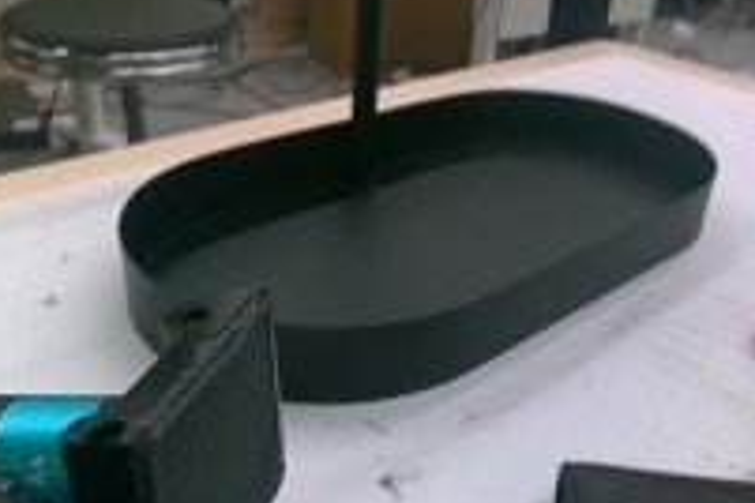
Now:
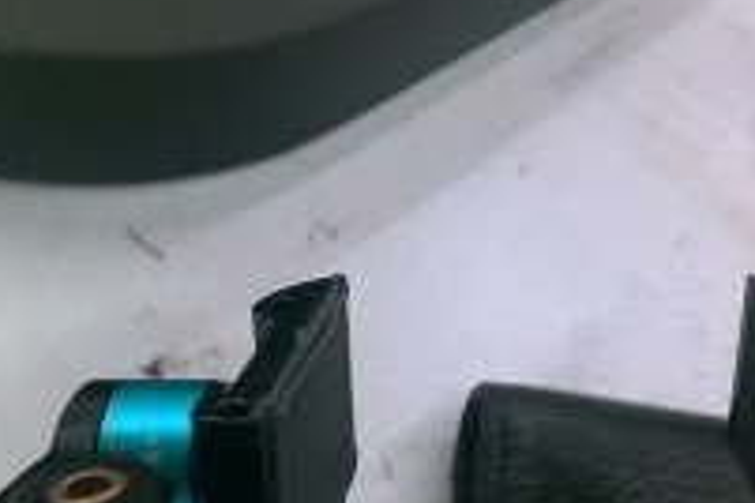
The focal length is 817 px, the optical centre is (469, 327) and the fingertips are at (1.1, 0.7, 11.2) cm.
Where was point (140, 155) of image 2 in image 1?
[366, 381]
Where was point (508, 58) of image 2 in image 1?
[572, 328]
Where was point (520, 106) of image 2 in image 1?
[582, 351]
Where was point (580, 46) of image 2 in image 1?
[617, 317]
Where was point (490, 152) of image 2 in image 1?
[566, 374]
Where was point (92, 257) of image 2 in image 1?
[348, 434]
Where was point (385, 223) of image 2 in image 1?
[505, 411]
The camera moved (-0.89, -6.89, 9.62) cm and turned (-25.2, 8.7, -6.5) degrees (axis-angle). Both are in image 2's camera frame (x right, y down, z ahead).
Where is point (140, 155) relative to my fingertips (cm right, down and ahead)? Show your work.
In image 1: (366, 381)
Lens distortion: small
Corrected for the turn = (366, 381) rotated by (25.2, -8.7, 6.5) degrees = (238, -20)
Disparity in y = -20 − 155 = -175 px
Pixels from centre = -20 − 327 = -347 px
Depth = (focal length × move down − pixels from centre × move ahead) ÷ disparity = (817 × (-6.89) − (-347) × 9.62) ÷ (-175) = (-5629.13 − (-3338.14)) ÷ (-175) = -2290.99 ÷ (-175) = 13.1 cm
Right of the camera = (x − centre x) × depth ÷ focal length = (140 − 469) × 13.1 ÷ 817 = -5.3 cm
Down from the camera = (y − centre y) × depth ÷ focal length = (155 − 327) × 13.1 ÷ 817 = -2.8 cm
From the fingertips = (right, down, depth) − fingertips = (-5.3, -2.8, 13.1) − (1.1, 0.7, 11.2) = (-6.4, -3.5, 1.9) cm
Would closing now pinch that exact spot? no
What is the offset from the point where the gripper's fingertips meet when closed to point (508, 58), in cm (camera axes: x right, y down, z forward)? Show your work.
In image 1: (572, 328)
Lens distortion: small
Corrected for the turn = (572, 328) rotated by (25.2, -8.7, 6.5) degrees = (471, -49)
Disparity in y = -49 − 58 = -107 px
Pixels from centre = -49 − 327 = -376 px
Depth = (focal length × move down − pixels from centre × move ahead) ÷ disparity = (817 × (-6.89) − (-376) × 9.62) ÷ (-107) = (-5629.13 − (-3617.12)) ÷ (-107) = -2012.01 ÷ (-107) = 18.8 cm
Right of the camera = (x − centre x) × depth ÷ focal length = (508 − 469) × 18.8 ÷ 817 = 0.9 cm
Down from the camera = (y − centre y) × depth ÷ focal length = (58 − 327) × 18.8 ÷ 817 = -6.2 cm
From the fingertips = (right, down, depth) − fingertips = (0.9, -6.2, 18.8) − (1.1, 0.7, 11.2) = (-0.2, -6.9, 7.6) cm
Would closing now pinch that exact spot? no
